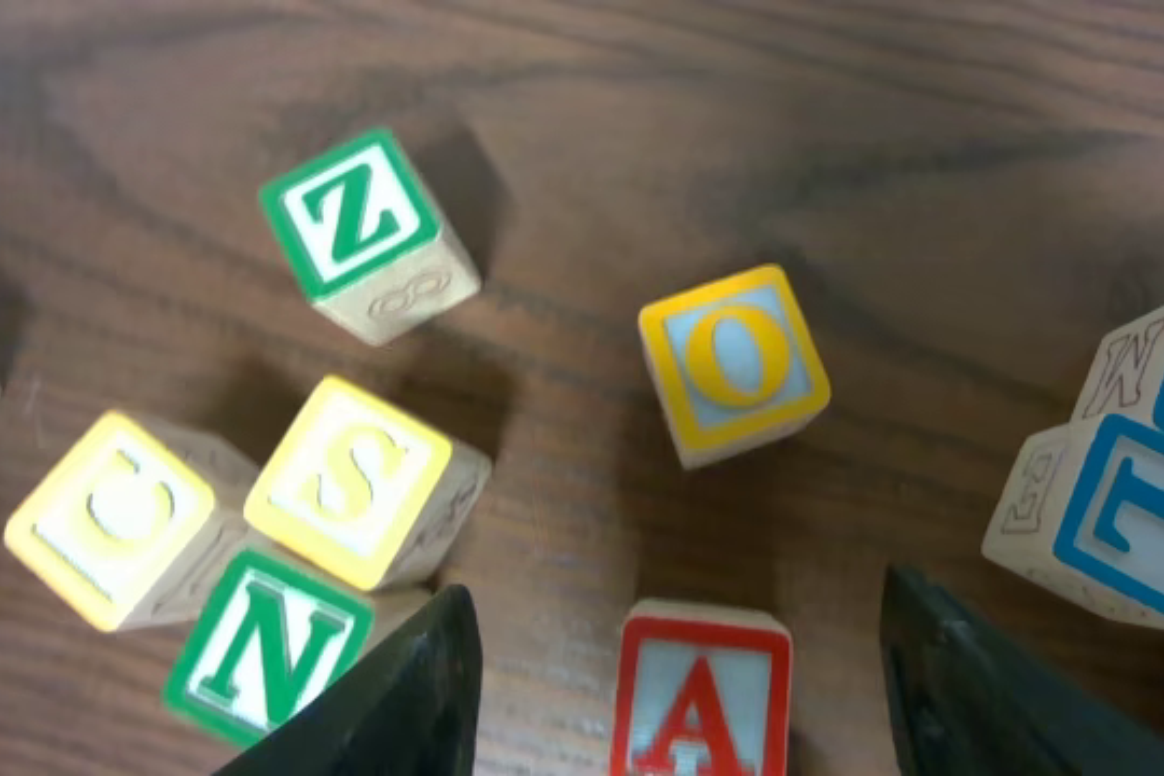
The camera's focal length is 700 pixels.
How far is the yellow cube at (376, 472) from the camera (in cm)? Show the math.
True size ≈ 3.0 cm
Endpoints: (324, 567), (407, 416)
Apparent size = √((407 − 324)² + (567 − 416)²) = 172 px
Depth = focal length × true size ÷ apparent size = 700 × 3.0 ÷ 172 = 12.2 cm
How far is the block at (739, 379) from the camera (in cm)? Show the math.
True size ≈ 3.1 cm
Endpoints: (707, 285), (762, 442)
Apparent size = √((762 − 707)² + (442 − 285)²) = 166 px
Depth = focal length × true size ÷ apparent size = 700 × 3.1 ÷ 166 = 13.1 cm
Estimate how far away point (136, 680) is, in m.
0.149
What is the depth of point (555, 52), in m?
0.182
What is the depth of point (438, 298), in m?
0.160
